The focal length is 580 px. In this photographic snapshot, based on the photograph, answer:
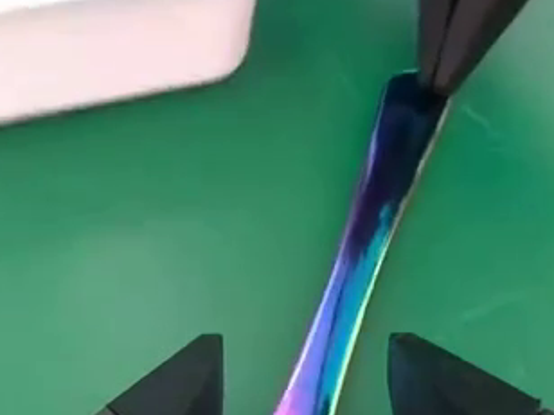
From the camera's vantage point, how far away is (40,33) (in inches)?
5.85

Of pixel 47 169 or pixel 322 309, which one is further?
pixel 47 169

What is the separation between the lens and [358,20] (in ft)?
0.681

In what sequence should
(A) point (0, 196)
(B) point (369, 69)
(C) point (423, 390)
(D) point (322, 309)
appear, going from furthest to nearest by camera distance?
(B) point (369, 69), (A) point (0, 196), (D) point (322, 309), (C) point (423, 390)

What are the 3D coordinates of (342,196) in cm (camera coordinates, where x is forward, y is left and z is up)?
(16.9, -1.9, 0.3)

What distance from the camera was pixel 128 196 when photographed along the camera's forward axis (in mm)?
169

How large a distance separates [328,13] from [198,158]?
0.075m

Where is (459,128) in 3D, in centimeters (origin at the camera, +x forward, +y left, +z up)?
(18.3, -5.6, 2.4)

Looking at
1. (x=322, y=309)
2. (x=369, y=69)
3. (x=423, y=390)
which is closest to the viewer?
(x=423, y=390)

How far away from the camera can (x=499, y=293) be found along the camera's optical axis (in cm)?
15.3

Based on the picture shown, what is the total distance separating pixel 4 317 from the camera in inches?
5.87

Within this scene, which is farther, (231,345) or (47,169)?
(47,169)

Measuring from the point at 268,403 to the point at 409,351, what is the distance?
0.176ft

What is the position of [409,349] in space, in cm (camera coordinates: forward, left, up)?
(9.6, -2.2, -2.4)

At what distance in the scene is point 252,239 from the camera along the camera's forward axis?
0.162m

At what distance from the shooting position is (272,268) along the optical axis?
157 millimetres

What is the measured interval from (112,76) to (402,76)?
3.51 inches

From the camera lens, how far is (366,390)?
0.457ft

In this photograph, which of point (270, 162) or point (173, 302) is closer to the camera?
point (173, 302)

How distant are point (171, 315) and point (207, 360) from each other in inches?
2.56

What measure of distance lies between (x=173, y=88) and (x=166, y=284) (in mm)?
70

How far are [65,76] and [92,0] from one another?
2.8cm

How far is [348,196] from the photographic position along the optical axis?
16.9 cm
